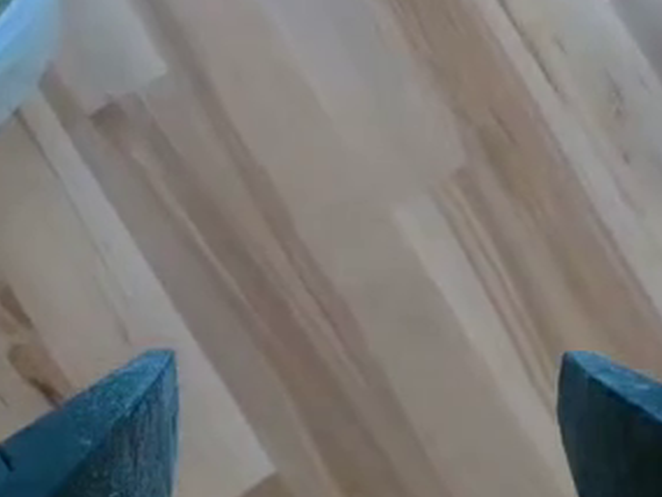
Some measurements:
**Which one is less deep in the scene, point (x=128, y=393) or point (x=391, y=488)? Return JSON.**
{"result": "point (x=128, y=393)"}

**What's the straight distance from point (x=391, y=488) over to point (x=358, y=256) (cm)? Return JSON.**
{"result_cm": 8.7}

**Depth estimate for point (x=358, y=256), please. (in cm) Return JSON.**
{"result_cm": 28.8}

**Find the distance between point (x=574, y=33) and the camera. (in cm) Return JSON.**
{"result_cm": 32.1}

**Give the 3D distance separating point (x=574, y=33) and point (x=168, y=140). (in cm) Return JSON.**
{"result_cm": 17.6}

